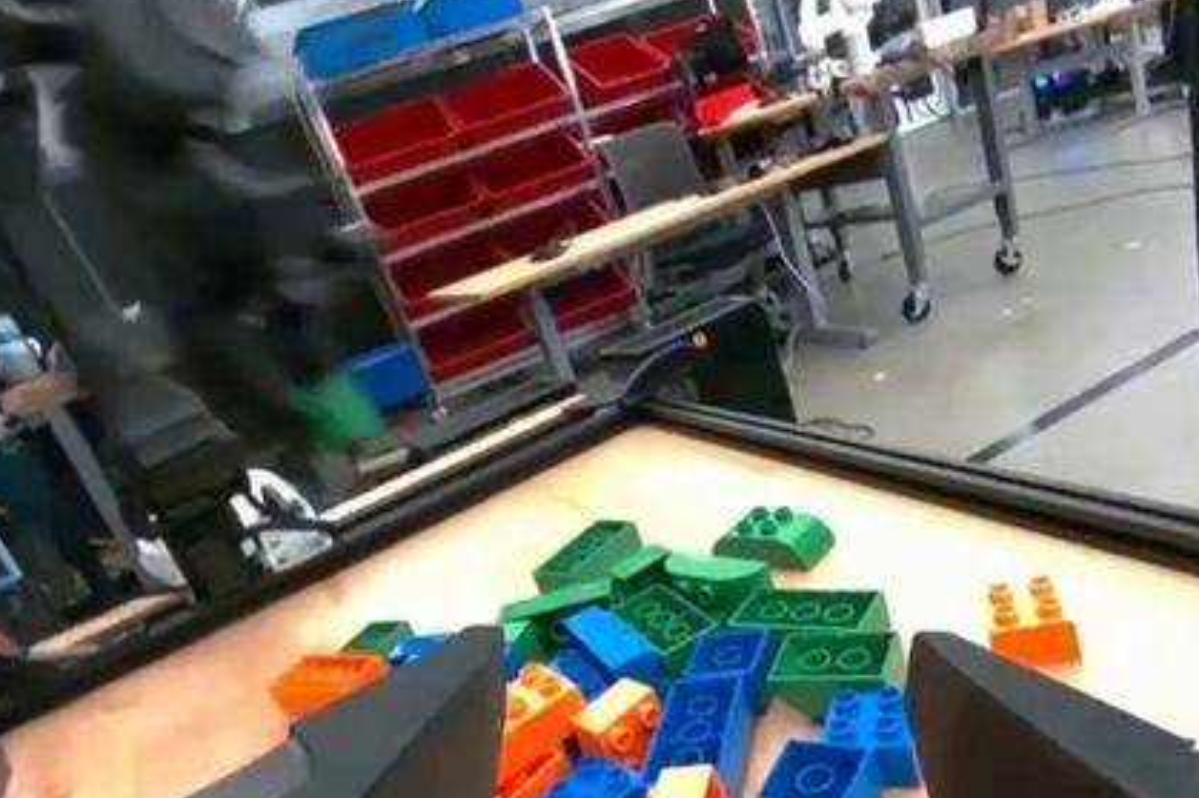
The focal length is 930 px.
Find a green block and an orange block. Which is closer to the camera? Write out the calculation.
Green block: at (782, 536), depth ≈ 50.0 cm
Orange block: at (616, 722), depth ≈ 36.9 cm
Comparison: 36.9 < 50.0
Closer to the camera: orange block
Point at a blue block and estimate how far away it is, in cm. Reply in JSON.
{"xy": [819, 793], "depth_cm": 30.9}
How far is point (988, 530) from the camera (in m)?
0.467
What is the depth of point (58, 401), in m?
2.433
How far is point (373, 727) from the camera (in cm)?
7.5
